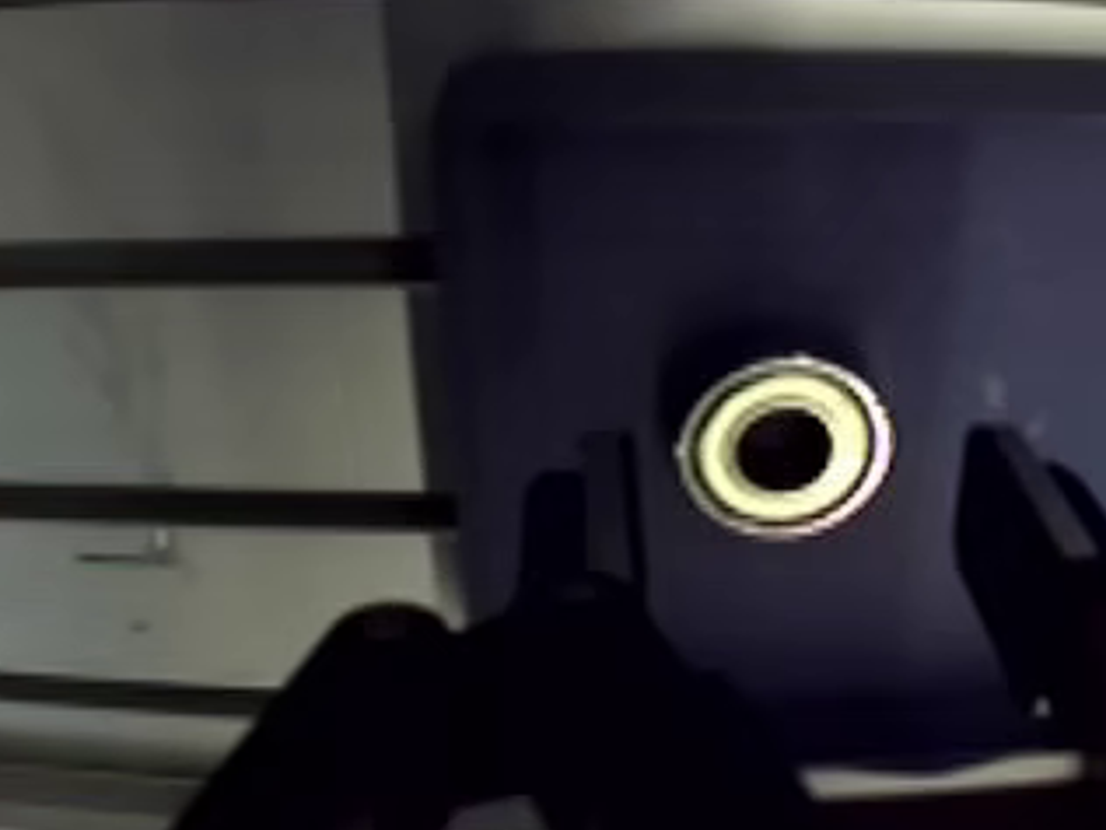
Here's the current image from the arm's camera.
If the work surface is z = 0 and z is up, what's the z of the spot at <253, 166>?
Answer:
Around 0.0 centimetres.
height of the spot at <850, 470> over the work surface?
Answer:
Around 1.7 centimetres.
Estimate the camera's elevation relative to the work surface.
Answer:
Around 19.7 centimetres.
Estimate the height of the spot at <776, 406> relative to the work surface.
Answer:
Around 1.6 centimetres.
